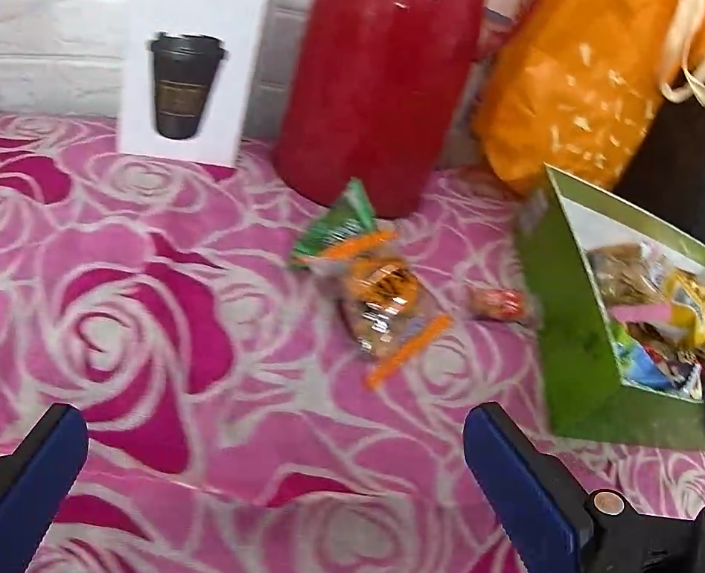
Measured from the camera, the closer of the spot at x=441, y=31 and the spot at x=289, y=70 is the spot at x=441, y=31.
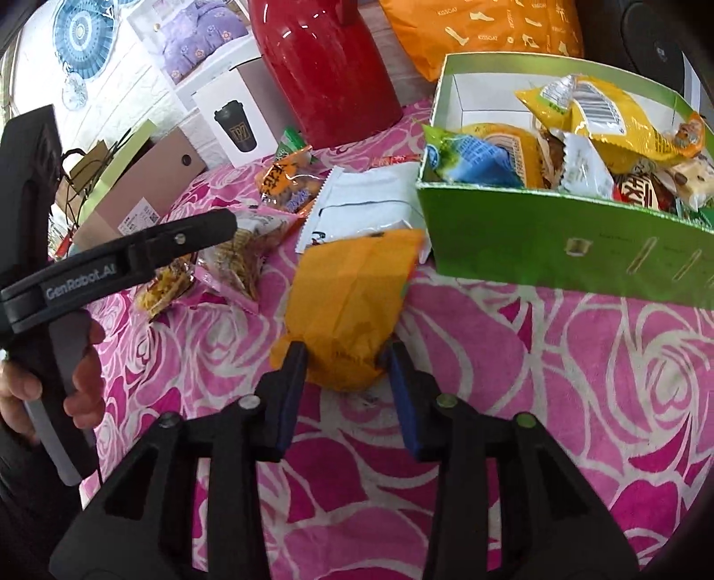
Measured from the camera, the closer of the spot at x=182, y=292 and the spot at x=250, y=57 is the spot at x=182, y=292.
